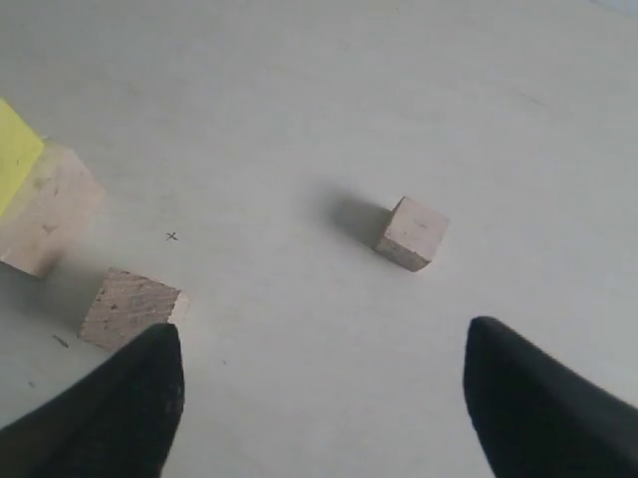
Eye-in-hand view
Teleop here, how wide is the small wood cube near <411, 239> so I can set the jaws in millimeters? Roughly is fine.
I'd estimate 40 mm.
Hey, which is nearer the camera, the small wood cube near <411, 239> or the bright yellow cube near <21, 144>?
The bright yellow cube is closer to the camera.
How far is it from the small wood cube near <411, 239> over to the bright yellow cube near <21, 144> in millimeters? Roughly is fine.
Somewhere around 261 mm.
